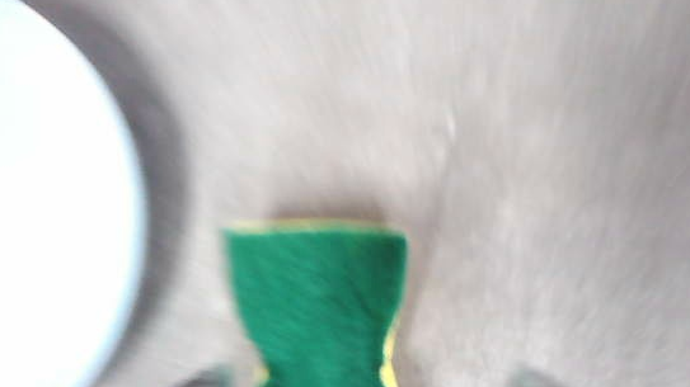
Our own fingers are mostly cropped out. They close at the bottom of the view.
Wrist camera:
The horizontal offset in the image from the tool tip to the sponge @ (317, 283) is 0.018 metres left.
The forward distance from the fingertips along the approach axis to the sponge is 0.065 metres.
